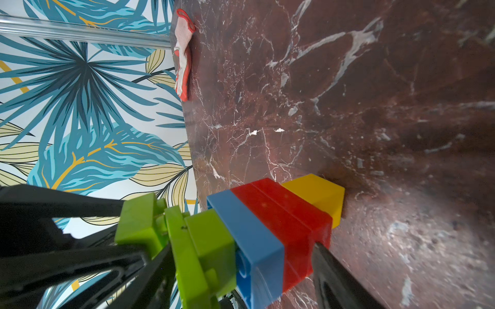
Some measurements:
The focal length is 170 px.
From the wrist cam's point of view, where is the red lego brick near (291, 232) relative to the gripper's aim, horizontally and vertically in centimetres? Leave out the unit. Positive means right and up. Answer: 2.5, 0.9
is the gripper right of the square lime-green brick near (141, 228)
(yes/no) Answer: Yes
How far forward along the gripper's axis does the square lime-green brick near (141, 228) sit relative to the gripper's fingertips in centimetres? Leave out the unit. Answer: 0.6
